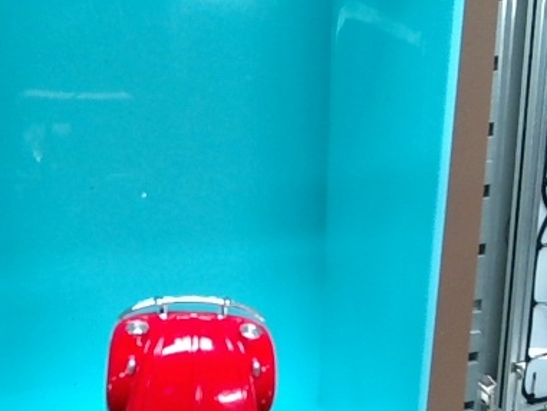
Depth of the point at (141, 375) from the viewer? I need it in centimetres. 14.0
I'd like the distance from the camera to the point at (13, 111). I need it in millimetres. 268
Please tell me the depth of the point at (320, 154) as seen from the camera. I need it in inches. 12.8
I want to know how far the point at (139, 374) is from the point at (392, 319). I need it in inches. 6.5
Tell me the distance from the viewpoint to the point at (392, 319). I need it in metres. 0.277
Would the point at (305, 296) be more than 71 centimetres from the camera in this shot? No.
